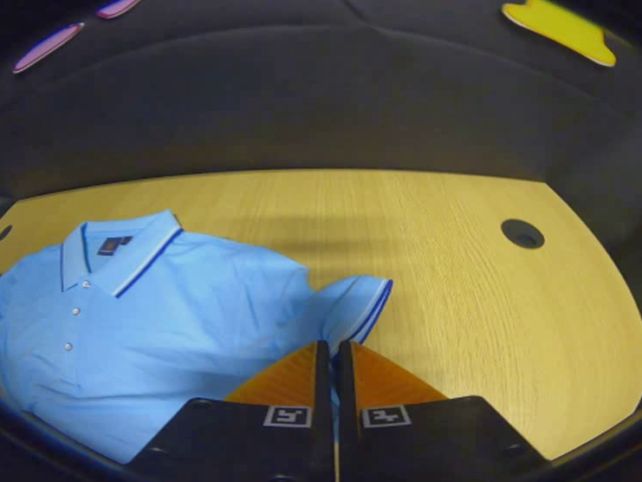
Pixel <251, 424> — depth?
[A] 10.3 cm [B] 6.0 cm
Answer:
B
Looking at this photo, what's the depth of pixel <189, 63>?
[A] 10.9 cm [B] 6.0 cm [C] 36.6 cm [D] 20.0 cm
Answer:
D
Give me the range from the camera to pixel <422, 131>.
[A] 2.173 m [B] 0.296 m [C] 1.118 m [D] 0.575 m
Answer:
B
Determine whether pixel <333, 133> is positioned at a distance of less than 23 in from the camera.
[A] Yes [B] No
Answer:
A
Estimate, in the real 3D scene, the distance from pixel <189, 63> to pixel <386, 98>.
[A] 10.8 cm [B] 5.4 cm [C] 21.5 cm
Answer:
C
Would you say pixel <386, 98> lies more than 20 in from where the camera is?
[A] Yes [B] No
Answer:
B
